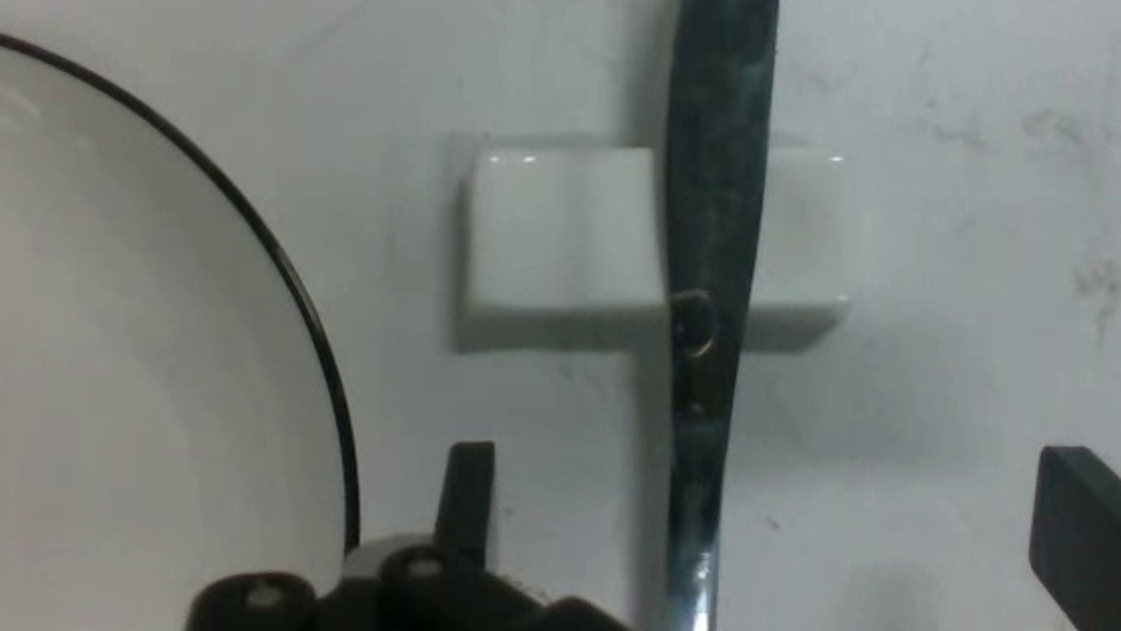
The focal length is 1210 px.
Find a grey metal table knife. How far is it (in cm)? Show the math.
Pixel: (725, 41)
Edges: (666, 235), (756, 242)
Span in the image = √((756 − 666)² + (242 − 235)²) = 90 px
Actual span ≈ 1.6 cm
Distance = focal length × actual span ÷ span in the image = 1210 × 1.6 ÷ 90 = 21.5 cm
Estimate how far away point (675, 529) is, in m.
0.214
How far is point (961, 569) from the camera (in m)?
0.220
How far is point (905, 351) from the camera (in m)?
0.227
